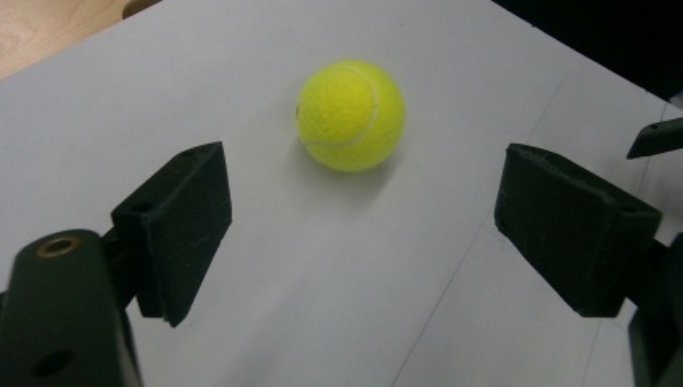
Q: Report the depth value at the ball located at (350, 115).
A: approximately 0.186 m
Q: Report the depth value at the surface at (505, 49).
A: approximately 0.336 m
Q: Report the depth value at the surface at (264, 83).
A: approximately 0.259 m
